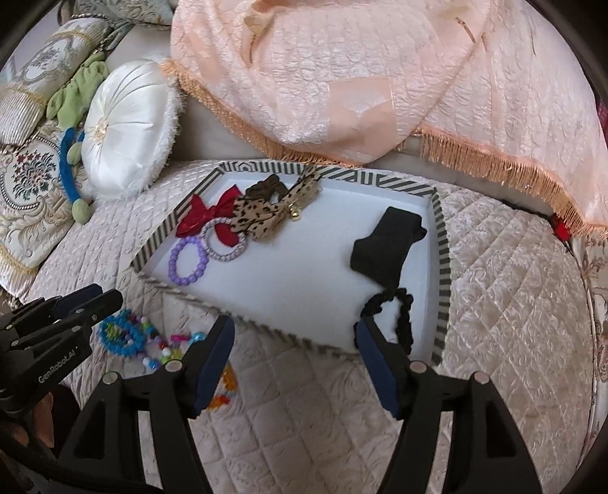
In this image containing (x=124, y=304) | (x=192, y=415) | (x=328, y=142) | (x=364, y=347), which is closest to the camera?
(x=192, y=415)

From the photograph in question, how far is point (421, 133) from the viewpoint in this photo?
0.886 ft

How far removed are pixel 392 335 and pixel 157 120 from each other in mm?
524

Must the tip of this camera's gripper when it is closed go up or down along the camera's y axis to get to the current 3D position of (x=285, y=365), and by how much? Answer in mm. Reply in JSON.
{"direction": "down", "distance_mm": 53}

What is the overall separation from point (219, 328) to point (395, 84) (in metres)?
0.351

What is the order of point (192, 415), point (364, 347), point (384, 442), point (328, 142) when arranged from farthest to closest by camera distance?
1. point (328, 142)
2. point (384, 442)
3. point (364, 347)
4. point (192, 415)

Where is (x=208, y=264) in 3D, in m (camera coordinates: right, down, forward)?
(-0.100, 0.006, 0.261)

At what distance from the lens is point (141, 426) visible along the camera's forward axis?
0.144 m

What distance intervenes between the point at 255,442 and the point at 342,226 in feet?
0.796

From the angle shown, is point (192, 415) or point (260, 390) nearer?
point (192, 415)

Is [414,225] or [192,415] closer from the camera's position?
[192,415]

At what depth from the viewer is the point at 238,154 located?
48.3 centimetres

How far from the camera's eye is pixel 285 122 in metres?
0.323

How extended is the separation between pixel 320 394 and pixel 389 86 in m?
0.375

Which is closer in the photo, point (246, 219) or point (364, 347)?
point (364, 347)

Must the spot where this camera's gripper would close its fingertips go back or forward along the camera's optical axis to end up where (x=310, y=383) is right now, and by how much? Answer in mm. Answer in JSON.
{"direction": "forward", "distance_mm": 42}

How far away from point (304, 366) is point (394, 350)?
4.56 inches

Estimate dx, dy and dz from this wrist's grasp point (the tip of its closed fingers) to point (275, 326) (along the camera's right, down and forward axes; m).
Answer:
(-0.018, 0.025, 0.078)

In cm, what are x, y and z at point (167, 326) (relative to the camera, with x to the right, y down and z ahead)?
(-13.7, 7.3, 21.8)

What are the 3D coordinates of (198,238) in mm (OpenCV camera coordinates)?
(-124, -28, 283)

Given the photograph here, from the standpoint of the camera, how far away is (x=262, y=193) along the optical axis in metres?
0.298

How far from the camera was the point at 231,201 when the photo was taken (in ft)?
0.957

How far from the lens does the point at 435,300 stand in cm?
18.1

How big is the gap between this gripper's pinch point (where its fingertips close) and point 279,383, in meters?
0.081

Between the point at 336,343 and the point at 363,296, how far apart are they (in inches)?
2.08

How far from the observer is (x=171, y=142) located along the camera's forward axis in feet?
1.241

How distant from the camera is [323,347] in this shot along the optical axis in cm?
15.9
